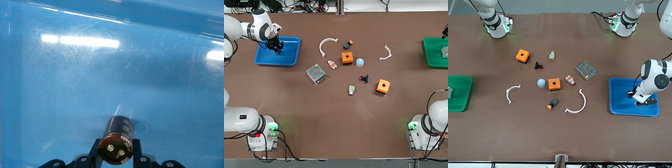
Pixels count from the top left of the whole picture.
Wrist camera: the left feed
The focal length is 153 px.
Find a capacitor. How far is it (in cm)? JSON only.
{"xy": [116, 138], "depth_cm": 12.7}
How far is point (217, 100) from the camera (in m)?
0.16
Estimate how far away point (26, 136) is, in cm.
18.9
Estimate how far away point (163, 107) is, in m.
0.17
